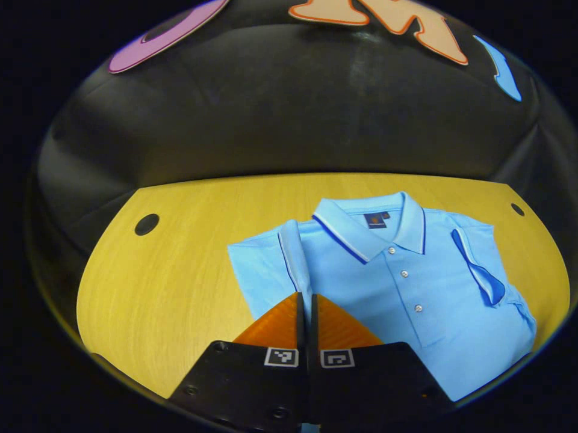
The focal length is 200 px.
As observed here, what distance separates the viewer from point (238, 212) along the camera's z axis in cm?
25.7

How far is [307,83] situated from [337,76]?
0.137 ft

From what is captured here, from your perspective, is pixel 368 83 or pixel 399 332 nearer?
pixel 399 332

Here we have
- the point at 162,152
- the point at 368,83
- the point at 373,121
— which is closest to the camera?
the point at 368,83

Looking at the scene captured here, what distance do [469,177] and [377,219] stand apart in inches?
14.05

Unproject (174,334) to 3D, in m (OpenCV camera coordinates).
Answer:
(-0.117, 0.128, 0.128)

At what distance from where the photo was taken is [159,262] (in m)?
0.196

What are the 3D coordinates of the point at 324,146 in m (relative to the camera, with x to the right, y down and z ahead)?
(0.053, -0.124, 0.276)

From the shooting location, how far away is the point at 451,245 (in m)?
0.181

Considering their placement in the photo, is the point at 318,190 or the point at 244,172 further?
the point at 244,172

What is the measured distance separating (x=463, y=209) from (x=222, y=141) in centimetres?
42.5

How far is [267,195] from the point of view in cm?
28.3

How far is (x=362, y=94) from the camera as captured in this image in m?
0.204

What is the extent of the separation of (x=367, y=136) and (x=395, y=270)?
226 millimetres

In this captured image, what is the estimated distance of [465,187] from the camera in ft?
0.937

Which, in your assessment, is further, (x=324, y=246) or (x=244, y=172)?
(x=244, y=172)

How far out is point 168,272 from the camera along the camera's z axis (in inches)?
7.30

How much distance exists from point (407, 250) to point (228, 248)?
20.4 centimetres

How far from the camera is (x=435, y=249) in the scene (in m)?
0.181

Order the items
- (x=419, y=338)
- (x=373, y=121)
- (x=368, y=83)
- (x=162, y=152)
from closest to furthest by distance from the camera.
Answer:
(x=419, y=338) → (x=368, y=83) → (x=373, y=121) → (x=162, y=152)

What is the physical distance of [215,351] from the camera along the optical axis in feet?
0.193

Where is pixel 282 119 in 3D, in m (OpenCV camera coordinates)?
(-0.013, -0.154, 0.241)

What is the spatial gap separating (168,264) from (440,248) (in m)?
0.334
